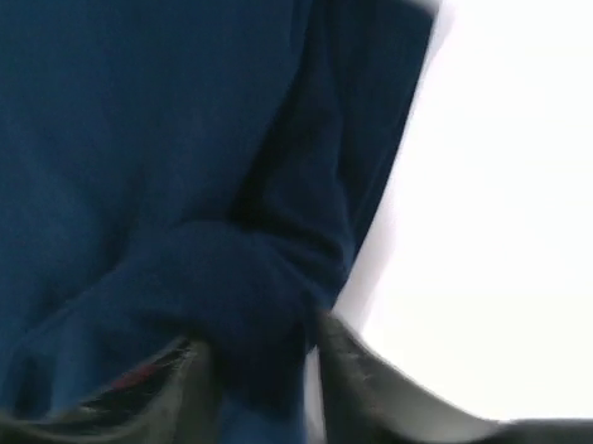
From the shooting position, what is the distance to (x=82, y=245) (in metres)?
0.17

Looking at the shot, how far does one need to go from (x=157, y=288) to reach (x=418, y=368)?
0.371 ft

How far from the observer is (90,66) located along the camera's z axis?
151mm

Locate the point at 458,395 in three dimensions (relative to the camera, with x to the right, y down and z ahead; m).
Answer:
(0.066, 0.071, 0.199)

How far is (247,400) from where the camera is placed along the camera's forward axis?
0.478 ft

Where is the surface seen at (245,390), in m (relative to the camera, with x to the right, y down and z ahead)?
(-0.015, 0.050, 0.145)

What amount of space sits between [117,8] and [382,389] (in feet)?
0.42

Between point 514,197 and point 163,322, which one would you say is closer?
point 163,322

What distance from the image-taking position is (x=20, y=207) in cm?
16.5

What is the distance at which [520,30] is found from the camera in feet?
0.53

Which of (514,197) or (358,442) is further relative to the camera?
(514,197)

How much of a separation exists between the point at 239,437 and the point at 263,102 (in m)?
0.10

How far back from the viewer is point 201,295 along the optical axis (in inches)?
5.61

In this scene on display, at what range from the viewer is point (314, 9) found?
0.15 metres

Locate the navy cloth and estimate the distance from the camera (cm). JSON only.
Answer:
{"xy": [245, 299], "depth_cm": 14.5}

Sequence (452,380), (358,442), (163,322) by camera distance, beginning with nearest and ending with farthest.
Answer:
(358,442), (163,322), (452,380)

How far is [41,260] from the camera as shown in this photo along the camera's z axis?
0.17m

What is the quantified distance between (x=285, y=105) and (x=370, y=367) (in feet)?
0.29
